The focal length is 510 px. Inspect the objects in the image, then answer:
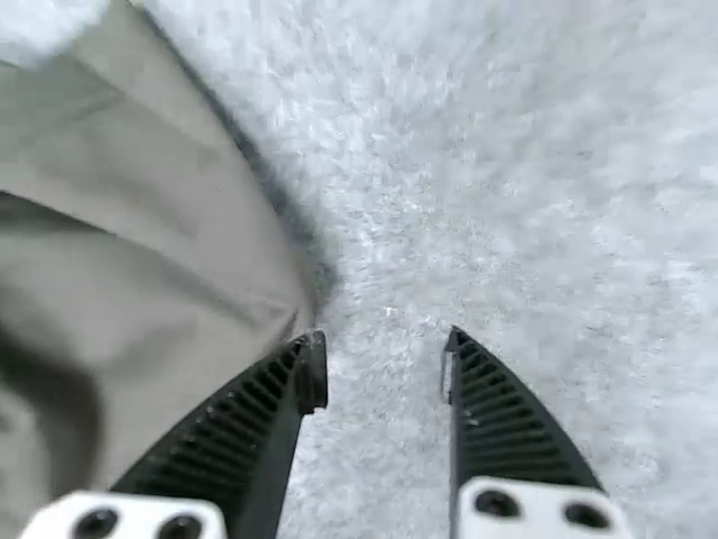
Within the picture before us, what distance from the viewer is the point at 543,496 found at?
7.4 cm

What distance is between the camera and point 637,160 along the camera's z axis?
0.211 meters

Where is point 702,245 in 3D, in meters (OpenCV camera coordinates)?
(0.154, -0.008, 0.221)

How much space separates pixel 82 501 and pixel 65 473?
0.560ft

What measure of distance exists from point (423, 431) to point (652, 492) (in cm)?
11.9

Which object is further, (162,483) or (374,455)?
(374,455)

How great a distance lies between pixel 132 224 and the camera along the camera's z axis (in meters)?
0.199

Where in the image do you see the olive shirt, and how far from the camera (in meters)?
(125,258), 0.205 meters

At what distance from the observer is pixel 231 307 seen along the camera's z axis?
21.2cm

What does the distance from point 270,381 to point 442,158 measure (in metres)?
0.128

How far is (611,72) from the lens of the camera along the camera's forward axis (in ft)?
0.660

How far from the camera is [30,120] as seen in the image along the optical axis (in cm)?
19.3

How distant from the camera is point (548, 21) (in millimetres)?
195

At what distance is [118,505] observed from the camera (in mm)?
72

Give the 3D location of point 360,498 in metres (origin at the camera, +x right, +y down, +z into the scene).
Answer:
(0.007, 0.109, 0.238)

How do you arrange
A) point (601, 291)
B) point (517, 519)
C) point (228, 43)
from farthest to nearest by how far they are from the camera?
point (601, 291) → point (228, 43) → point (517, 519)

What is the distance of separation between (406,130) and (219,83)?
74 millimetres
